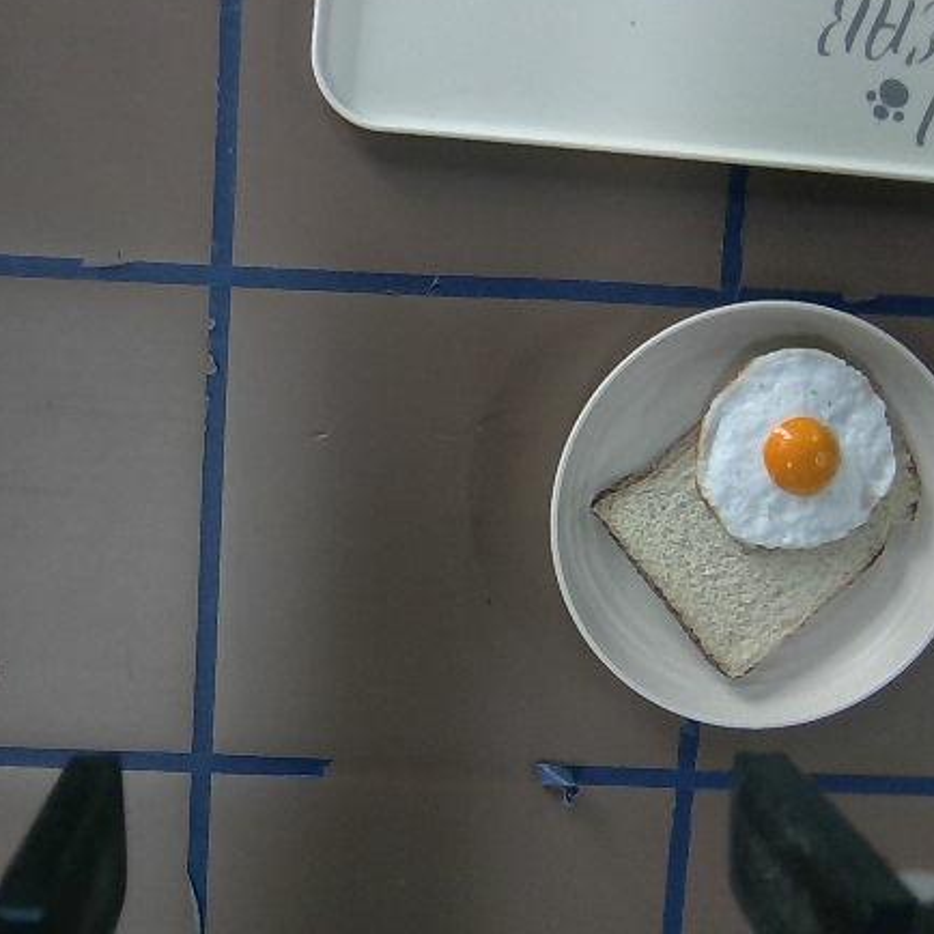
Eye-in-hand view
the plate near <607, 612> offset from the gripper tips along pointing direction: 30.7 cm
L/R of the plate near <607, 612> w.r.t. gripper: Right
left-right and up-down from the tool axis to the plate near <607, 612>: Right 11.4 cm and down 6.6 cm
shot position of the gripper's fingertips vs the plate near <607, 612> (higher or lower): Lower
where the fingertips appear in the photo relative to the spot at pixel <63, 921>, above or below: Above
